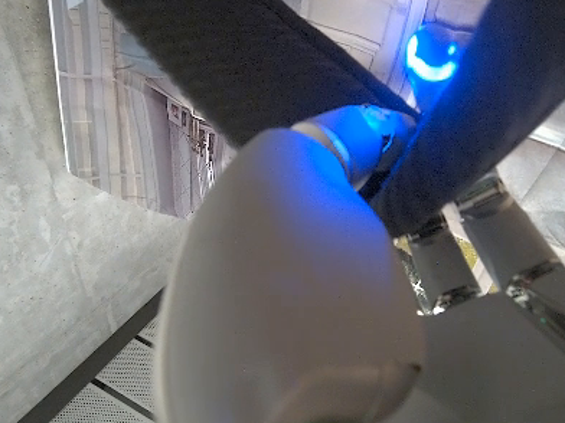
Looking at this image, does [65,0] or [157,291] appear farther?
[157,291]

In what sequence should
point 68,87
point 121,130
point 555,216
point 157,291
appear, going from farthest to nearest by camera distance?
point 157,291 → point 121,130 → point 68,87 → point 555,216

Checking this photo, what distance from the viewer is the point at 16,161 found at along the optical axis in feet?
2.83

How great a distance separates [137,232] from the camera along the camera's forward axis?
1.32 metres

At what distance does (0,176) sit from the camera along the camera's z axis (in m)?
0.84

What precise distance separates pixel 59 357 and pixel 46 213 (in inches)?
20.45

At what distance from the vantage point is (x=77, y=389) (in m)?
1.20

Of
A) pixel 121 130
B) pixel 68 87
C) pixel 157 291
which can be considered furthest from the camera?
pixel 157 291

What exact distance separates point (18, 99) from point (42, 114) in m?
0.06

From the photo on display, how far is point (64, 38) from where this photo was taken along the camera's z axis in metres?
0.77

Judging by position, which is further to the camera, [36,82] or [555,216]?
[36,82]

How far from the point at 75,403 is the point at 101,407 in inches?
3.58

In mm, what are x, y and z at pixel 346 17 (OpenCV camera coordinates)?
(110, -294, 545)

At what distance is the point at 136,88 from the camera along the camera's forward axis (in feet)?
2.73

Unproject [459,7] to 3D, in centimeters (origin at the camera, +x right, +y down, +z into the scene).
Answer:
(25.7, -27.1, 45.8)

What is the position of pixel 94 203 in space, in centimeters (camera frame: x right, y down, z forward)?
(-59.1, -1.8, 109.8)

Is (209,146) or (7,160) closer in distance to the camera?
(209,146)

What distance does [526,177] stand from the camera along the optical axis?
53.3 cm

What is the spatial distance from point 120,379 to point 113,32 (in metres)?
1.08

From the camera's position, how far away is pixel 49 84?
872mm

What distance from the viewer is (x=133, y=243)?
1313 millimetres

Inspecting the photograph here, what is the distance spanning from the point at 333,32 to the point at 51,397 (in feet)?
4.57

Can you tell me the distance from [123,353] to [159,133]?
91.2 cm
